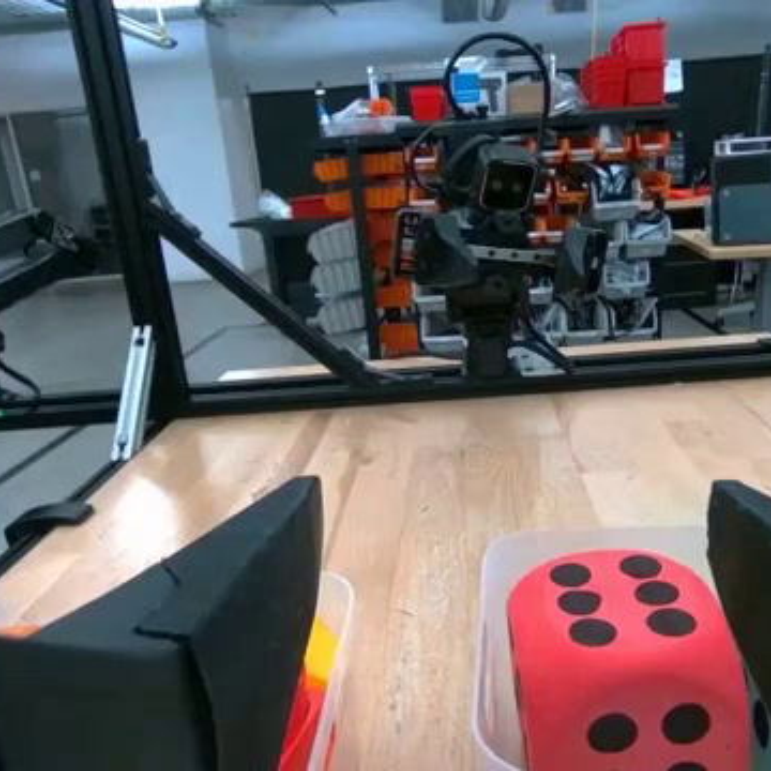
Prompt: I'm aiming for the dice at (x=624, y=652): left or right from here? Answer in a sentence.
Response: Compared with the jaws, the dice at (x=624, y=652) is off to the right.

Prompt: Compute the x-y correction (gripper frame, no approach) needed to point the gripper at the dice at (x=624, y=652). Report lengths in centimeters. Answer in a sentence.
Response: In the tool frame, pointing the fingers straight at the dice at (x=624, y=652) calls for a shift of 4.7 centimeters right and 11.0 centimeters down.

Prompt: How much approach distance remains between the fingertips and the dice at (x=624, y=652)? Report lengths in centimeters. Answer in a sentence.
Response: In the pointing direction, the distance still to close between the jaws and the dice at (x=624, y=652) is 9.2 centimeters.

